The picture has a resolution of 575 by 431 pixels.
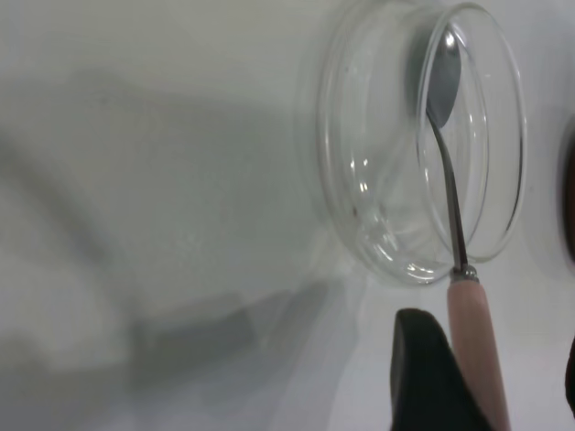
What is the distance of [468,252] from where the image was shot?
0.725 ft

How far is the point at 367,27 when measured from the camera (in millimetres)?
169

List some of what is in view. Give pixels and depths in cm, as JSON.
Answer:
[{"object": "lid", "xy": [359, 179], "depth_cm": 16.7}]

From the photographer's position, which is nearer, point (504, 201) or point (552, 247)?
point (504, 201)

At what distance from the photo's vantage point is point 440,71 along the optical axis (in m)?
0.20

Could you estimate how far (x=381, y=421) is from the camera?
0.08 meters

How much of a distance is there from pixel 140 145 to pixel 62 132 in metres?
0.02

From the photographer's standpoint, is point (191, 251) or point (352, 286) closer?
point (191, 251)

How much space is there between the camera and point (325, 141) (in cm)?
15.5

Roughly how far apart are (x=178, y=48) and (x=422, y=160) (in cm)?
10.1

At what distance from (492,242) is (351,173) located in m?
0.10

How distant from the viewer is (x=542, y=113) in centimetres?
27.8

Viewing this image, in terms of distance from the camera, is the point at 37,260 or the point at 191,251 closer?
the point at 37,260

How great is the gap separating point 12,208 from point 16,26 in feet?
0.10

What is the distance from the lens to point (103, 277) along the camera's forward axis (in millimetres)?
108

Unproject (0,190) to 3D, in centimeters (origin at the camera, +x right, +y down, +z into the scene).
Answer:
(-4.8, -0.4, 9.4)

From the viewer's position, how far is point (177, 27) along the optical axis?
120 mm

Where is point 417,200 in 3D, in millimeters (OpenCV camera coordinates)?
(44, -5, 190)
